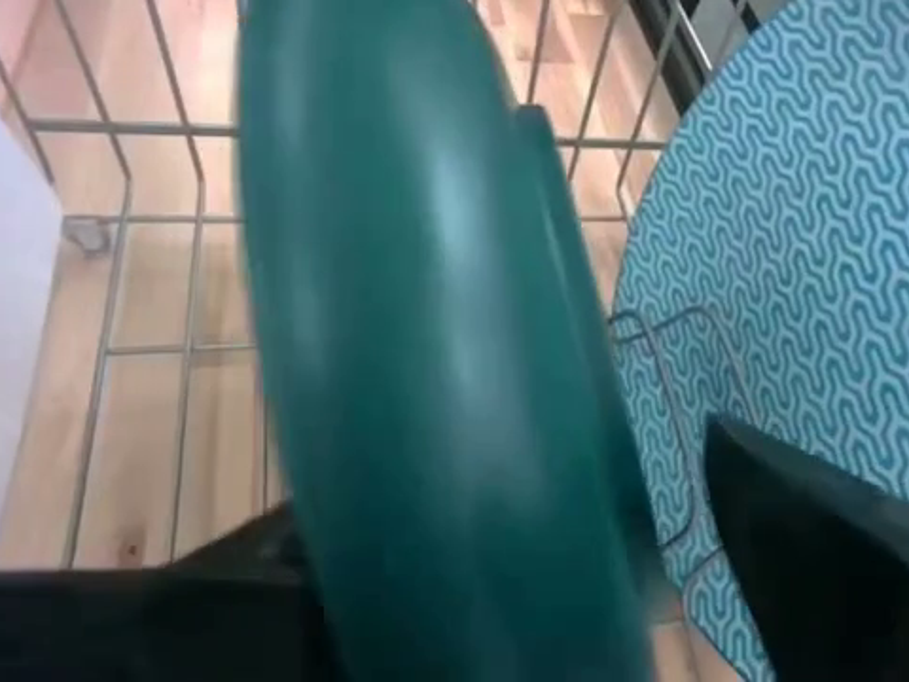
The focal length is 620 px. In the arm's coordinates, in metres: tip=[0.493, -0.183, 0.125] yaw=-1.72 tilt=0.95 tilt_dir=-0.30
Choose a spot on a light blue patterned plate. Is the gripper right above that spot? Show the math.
Light blue patterned plate: pixel (891, 209)
Going straight down, the gripper lands at: (491, 585)
Error right in the picture ≈ 0.088 m
Error up in the picture ≈ 0.075 m
Picture right, in the arm's axes = (cos(yaw), sin(yaw)) = (cos(-1.72), sin(-1.72)) = (-0.149, -0.989)
Picture up, in the arm's axes = (-sin(yaw), cos(yaw)) = (0.989, -0.149)
Move = error right * picture right + error up * picture up = 0.088 * (-0.149, -0.989) + 0.075 * (0.989, -0.149) = (0.061, -0.098) m
Target = tip + move = (0.493, -0.183) + (0.061, -0.098) = (0.554, -0.281) m
Length of the move = sqrt(0.061^2 + (-0.098)^2) = 0.115 m
Lined up (within 0.02 m)? 0.115 >= 0.02, so no
